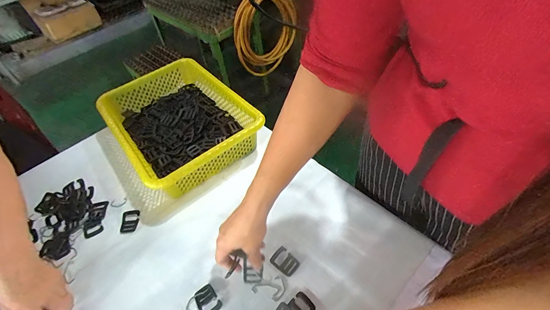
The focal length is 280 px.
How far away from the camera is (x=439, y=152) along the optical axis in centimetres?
29.8

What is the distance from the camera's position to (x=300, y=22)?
4.869 feet

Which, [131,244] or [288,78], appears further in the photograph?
[288,78]

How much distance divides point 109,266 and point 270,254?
27.8cm

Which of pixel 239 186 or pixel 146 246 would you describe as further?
pixel 239 186

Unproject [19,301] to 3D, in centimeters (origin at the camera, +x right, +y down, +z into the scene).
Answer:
(-34.6, 19.8, 38.4)

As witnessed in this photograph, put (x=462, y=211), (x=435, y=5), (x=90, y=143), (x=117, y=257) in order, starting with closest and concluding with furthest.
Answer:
1. (x=435, y=5)
2. (x=462, y=211)
3. (x=117, y=257)
4. (x=90, y=143)

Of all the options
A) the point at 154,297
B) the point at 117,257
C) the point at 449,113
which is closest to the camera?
the point at 449,113

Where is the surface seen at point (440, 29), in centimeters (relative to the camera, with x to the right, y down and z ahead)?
(13.2, -10.0, 22.6)

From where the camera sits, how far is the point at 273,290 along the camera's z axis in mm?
432

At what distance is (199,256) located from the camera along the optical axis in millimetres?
480

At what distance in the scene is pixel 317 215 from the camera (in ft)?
1.681

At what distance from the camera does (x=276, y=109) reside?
2.075m

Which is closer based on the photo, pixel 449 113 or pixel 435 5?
pixel 435 5

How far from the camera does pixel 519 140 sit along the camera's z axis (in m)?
0.237

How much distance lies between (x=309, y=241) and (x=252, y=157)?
224 mm

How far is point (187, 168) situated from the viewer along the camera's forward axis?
0.508m

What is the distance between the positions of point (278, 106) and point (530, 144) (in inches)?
74.60

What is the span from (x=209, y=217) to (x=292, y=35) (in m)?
1.249

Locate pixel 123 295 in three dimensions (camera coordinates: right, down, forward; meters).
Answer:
(-0.241, 0.222, 0.449)

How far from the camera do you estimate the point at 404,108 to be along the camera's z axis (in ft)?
1.162

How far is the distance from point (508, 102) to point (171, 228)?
1.660ft

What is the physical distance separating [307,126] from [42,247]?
0.526 m
